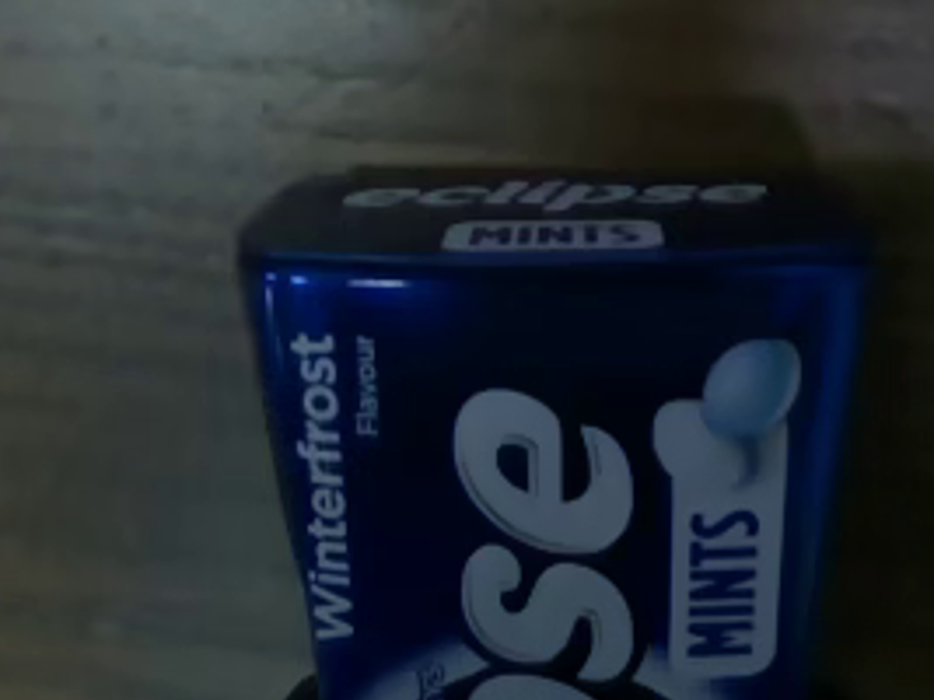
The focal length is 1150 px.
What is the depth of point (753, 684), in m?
0.074
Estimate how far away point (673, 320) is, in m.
0.068
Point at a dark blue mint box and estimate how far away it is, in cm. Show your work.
Location: (557, 533)
Opposite edges: (302, 561), (823, 561)
Apparent size = 823 − 302 = 521 px
Actual size ≈ 3.3 cm
Depth = focal length × actual size / apparent size = 1150 × 3.3 / 521 = 7.3 cm
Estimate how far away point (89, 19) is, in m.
0.087
